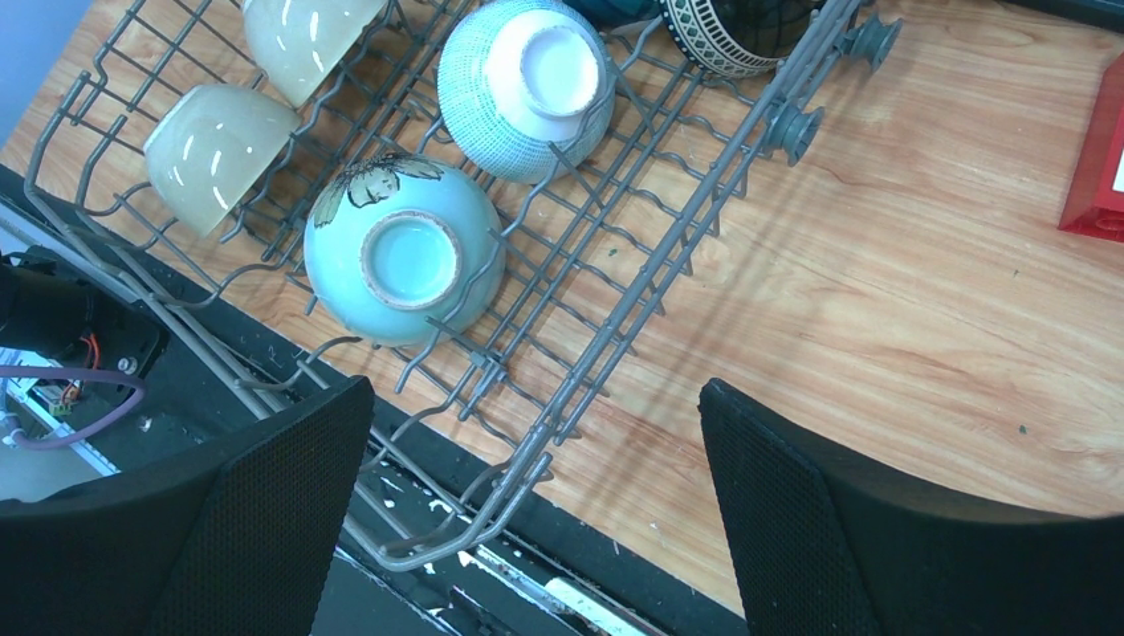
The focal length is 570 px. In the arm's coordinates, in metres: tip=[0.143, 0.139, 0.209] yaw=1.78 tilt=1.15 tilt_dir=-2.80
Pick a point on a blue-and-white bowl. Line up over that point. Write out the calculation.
Blue-and-white bowl: pixel (525, 80)
Where the gripper would land: (645, 434)
Offset right in the image ≈ -0.042 m
Offset up in the image ≈ 0.181 m
Image right, in the arm's axes = (cos(yaw), sin(yaw)) = (cos(1.78), sin(1.78)) = (-0.208, 0.978)
Image up, in the arm's axes = (-sin(yaw), cos(yaw)) = (-0.978, -0.208)
Move = offset right × image right + offset up × image up = -0.042 × (-0.208, 0.978) + 0.181 × (-0.978, -0.208) = (-0.168, -0.079) m
New position = tip + move = (0.143, 0.139) + (-0.168, -0.079) = (-0.025, 0.060) m
Length of the move = √((-0.168)² + (-0.079)²) = 0.186 m
Lined up already (within 0.02 m)? 0.186 ≥ 0.02, so no
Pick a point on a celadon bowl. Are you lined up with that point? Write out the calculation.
Celadon bowl: pixel (399, 244)
Where the gripper would land: (645, 434)
Offset right in the image ≈ -0.110 m
Offset up in the image ≈ 0.093 m
Image right, in the arm's axes = (cos(yaw), sin(yaw)) = (cos(1.78), sin(1.78)) = (-0.208, 0.978)
Image up, in the arm's axes = (-sin(yaw), cos(yaw)) = (-0.978, -0.208)
Move = offset right × image right + offset up × image up = -0.110 × (-0.208, 0.978) + 0.093 × (-0.978, -0.208) = (-0.068, -0.127) m
New position = tip + move = (0.143, 0.139) + (-0.068, -0.127) = (0.075, 0.012) m
Length of the move = √((-0.068)² + (-0.127)²) = 0.144 m
Lined up (within 0.02 m)? 0.144 ≥ 0.02, so no
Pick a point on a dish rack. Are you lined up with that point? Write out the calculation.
Dish rack: pixel (654, 111)
Where the gripper would land: (645, 434)
Offset right in the image ≈ 0.016 m
Offset up in the image ≈ 0.207 m
Image right, in the arm's axes = (cos(yaw), sin(yaw)) = (cos(1.78), sin(1.78)) = (-0.208, 0.978)
Image up, in the arm's axes = (-sin(yaw), cos(yaw)) = (-0.978, -0.208)
Move = offset right × image right + offset up × image up = 0.016 × (-0.208, 0.978) + 0.207 × (-0.978, -0.208) = (-0.206, -0.027) m
New position = tip + move = (0.143, 0.139) + (-0.206, -0.027) = (-0.063, 0.112) m
Length of the move = √((-0.206)² + (-0.027)²) = 0.208 m
Lined up (within 0.02 m)? 0.208 ≥ 0.02, so no
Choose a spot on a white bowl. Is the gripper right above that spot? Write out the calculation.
White bowl: pixel (216, 139)
Where the gripper would land: (645, 434)
Offset right in the image ≈ -0.258 m
Offset up in the image ≈ 0.187 m
Image right, in the arm's axes = (cos(yaw), sin(yaw)) = (cos(1.78), sin(1.78)) = (-0.208, 0.978)
Image up, in the arm's axes = (-sin(yaw), cos(yaw)) = (-0.978, -0.208)
Move = offset right × image right + offset up × image up = -0.258 × (-0.208, 0.978) + 0.187 × (-0.978, -0.208) = (-0.129, -0.291) m
New position = tip + move = (0.143, 0.139) + (-0.129, -0.291) = (0.014, -0.152) m
Length of the move = √((-0.129)² + (-0.291)²) = 0.318 m
Lined up (within 0.02 m)? 0.318 ≥ 0.02, so no
